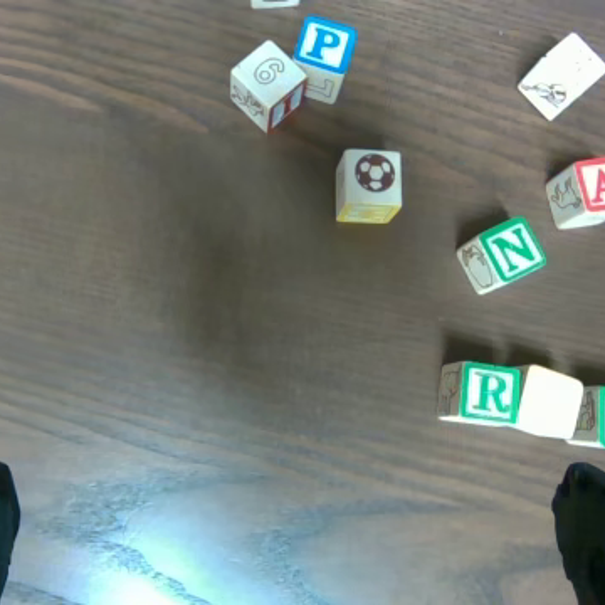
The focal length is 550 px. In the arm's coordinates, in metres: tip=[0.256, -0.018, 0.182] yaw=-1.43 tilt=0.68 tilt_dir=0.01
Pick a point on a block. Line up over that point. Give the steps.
Block: pixel (567, 73)
Going straight down, the gripper lands at: (239, 446)
Gap right in the picture ≈ 0.179 m
Gap up in the picture ≈ 0.206 m
Picture right, in the arm's axes = (cos(yaw), sin(yaw)) = (cos(-1.43), sin(-1.43)) = (0.140, -0.990)
Picture up, in the arm's axes = (-sin(yaw), cos(yaw)) = (0.990, 0.140)
Move = gap right · picture right + gap up · picture up = 0.179 · (0.140, -0.990) + 0.206 · (0.990, 0.140) = (0.229, -0.148) m
New position = tip + move = (0.256, -0.018) + (0.229, -0.148) = (0.485, -0.166) m
Distance to move = √(0.229² + (-0.148)²) = 0.273 m
Lined up to begin with (within 0.02 m)? 0.273 ≥ 0.02, so no
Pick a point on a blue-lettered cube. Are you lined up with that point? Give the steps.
Blue-lettered cube: pixel (328, 39)
Going straight down, the gripper lands at: (239, 446)
Gap right in the picture ≈ 0.042 m
Gap up in the picture ≈ 0.215 m
Picture right, in the arm's axes = (cos(yaw), sin(yaw)) = (cos(-1.43), sin(-1.43)) = (0.140, -0.990)
Picture up, in the arm's axes = (-sin(yaw), cos(yaw)) = (0.990, 0.140)
Move = gap right · picture right + gap up · picture up = 0.042 · (0.140, -0.990) + 0.215 · (0.990, 0.140) = (0.219, -0.011) m
New position = tip + move = (0.256, -0.018) + (0.219, -0.011) = (0.475, -0.029) m
Distance to move = √(0.219² + (-0.011)²) = 0.219 m
Lined up (within 0.02 m)? 0.219 ≥ 0.02, so no
